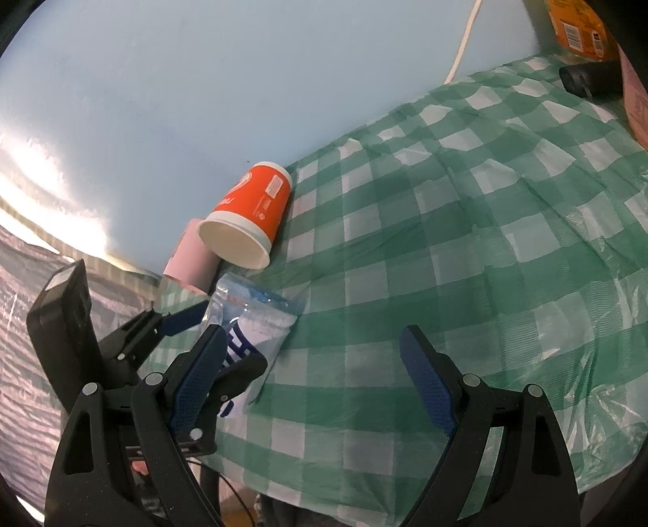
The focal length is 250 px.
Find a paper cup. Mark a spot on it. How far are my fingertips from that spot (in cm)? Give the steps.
Where the fingertips would meet: pixel (317, 332), depth ≈ 12.9 cm
Paper cup: pixel (250, 216), depth ≈ 23.3 cm
Forward = object depth − fingertip depth = 23.3 − 12.9 = 10.4 cm
Right of the fingertips ≈ -6.4 cm
Down from the fingertips ≈ -8.2 cm
Total distance = √(forward² + right² + down²) = √(10.4² + (-6.4)² + (-8.2)²) = 14.7 cm
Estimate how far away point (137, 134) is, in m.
0.28
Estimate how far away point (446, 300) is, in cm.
13.9
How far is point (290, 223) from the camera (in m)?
0.28
